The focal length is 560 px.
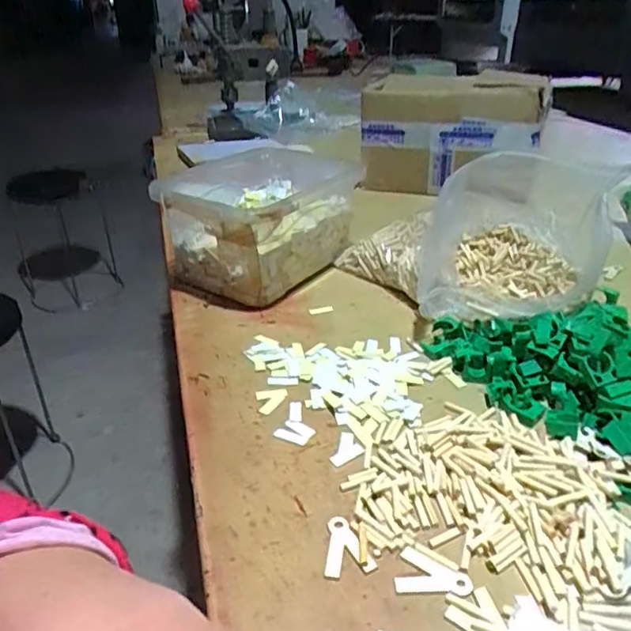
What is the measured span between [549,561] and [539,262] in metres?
0.40

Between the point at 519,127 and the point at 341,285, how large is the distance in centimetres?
44.1

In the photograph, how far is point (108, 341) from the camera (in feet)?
5.70

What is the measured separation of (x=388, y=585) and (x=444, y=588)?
3.4 cm

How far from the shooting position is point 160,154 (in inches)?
47.22

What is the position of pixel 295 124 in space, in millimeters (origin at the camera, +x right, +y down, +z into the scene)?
(-50, -471, 1381)

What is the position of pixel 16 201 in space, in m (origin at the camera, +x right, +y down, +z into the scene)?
(-1.072, -0.409, 2.006)

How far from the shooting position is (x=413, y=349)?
0.56 meters

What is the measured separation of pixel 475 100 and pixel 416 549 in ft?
2.52

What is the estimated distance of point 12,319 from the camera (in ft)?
3.68

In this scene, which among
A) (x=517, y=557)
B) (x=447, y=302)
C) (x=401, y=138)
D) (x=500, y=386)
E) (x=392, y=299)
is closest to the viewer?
(x=517, y=557)

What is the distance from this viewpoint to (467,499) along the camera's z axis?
15.21 inches

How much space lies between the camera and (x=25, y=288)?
2.13 meters

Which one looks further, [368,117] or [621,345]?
[368,117]

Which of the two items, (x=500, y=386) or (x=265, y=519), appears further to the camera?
(x=500, y=386)

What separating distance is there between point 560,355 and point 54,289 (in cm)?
194.7

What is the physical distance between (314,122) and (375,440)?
44.33 inches

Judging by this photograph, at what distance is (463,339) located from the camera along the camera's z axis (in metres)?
0.55

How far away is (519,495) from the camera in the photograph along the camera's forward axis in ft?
1.26

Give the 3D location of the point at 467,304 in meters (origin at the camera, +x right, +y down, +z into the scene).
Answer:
(0.154, -0.012, 0.566)

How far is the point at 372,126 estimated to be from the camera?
0.95 meters

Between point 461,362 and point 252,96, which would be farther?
point 252,96

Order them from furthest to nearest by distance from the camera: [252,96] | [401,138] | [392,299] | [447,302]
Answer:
[252,96], [401,138], [392,299], [447,302]
